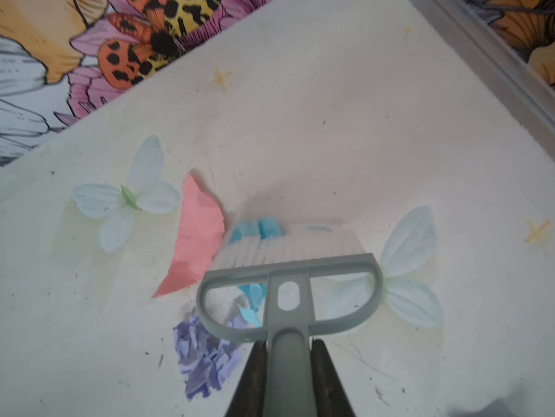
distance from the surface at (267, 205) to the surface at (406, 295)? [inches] 5.2 in
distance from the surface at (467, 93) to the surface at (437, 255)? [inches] 5.5 in
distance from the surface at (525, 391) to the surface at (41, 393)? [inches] 14.9 in
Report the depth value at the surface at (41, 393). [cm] 20.5 cm
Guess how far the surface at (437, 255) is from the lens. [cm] 17.4 cm
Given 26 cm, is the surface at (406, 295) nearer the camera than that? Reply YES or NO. YES
